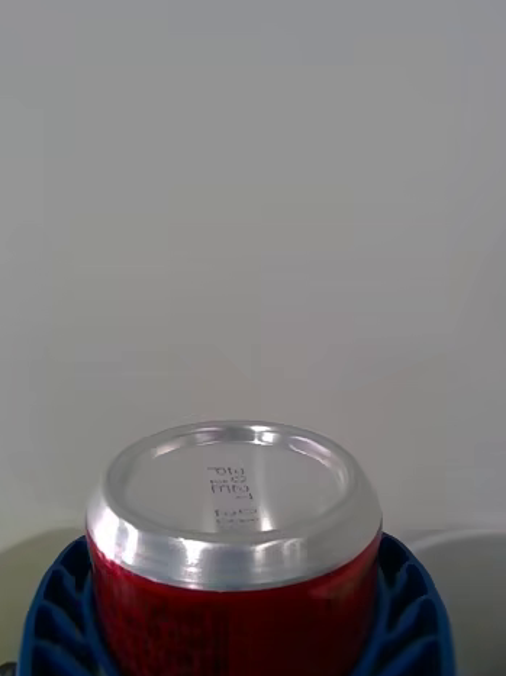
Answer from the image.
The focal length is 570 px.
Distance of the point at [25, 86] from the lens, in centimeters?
33.7 centimeters
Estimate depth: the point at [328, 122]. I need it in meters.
0.274 meters
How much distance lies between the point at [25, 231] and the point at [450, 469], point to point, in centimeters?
30.2 centimeters
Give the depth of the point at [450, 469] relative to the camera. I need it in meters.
0.313 meters
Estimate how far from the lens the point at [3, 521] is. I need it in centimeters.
48.2 centimeters
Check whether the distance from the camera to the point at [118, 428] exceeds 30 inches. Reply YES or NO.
NO
